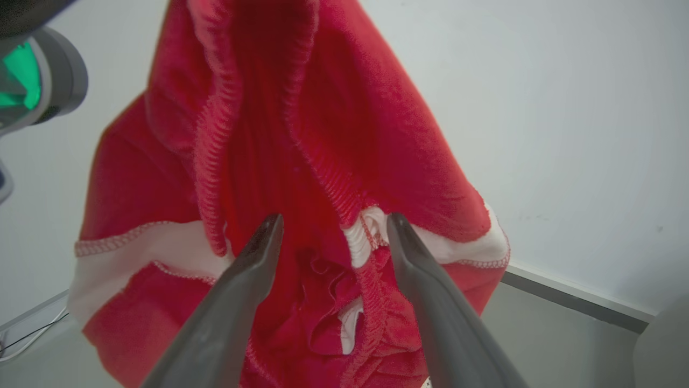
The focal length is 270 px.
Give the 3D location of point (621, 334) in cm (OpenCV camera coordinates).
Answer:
(57.5, 27.0, 52.3)

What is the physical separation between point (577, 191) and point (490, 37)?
12.77 inches

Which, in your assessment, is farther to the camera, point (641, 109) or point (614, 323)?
point (614, 323)

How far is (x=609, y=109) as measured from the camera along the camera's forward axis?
41.2 cm

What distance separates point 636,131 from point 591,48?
14.9cm

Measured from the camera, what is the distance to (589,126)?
0.438 m

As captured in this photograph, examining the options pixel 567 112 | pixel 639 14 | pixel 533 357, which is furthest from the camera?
pixel 533 357

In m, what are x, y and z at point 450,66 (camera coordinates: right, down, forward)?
(0.208, -0.281, 0.535)

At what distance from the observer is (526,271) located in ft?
2.037

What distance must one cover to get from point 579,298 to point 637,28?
0.498m

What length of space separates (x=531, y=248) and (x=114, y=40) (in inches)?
37.69

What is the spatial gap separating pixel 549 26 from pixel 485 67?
10.7cm

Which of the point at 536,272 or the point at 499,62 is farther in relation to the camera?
the point at 536,272

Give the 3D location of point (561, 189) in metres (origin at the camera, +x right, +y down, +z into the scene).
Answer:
(0.413, -0.032, 0.504)

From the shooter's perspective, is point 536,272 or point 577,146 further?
point 536,272

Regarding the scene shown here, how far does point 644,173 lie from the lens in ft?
1.366

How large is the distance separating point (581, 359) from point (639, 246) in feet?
0.806

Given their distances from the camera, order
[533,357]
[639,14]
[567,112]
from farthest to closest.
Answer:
[533,357] > [567,112] > [639,14]

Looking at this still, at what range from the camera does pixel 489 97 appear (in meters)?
0.516

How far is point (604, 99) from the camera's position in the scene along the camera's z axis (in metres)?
0.411

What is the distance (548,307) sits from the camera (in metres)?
0.609

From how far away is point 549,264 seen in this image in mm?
579

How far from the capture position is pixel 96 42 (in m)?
0.482
